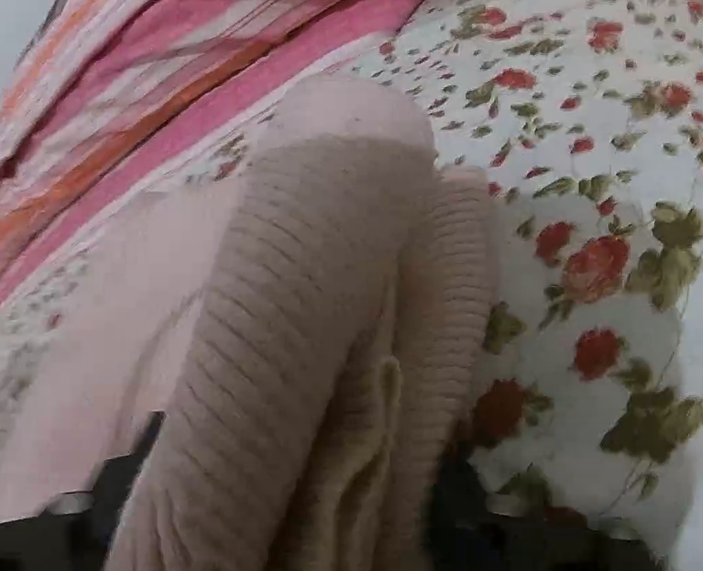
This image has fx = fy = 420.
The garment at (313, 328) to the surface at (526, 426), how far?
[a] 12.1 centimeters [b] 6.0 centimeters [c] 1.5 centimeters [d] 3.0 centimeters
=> b
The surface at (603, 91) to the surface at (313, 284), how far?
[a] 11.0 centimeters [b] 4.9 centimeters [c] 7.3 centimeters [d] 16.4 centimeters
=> d
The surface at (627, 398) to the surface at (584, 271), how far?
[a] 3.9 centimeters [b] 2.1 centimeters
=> a
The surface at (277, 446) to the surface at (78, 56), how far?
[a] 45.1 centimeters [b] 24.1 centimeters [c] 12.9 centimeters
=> a
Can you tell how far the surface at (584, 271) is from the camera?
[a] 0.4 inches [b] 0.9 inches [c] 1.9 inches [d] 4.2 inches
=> d
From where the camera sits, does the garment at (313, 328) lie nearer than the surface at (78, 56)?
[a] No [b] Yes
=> b
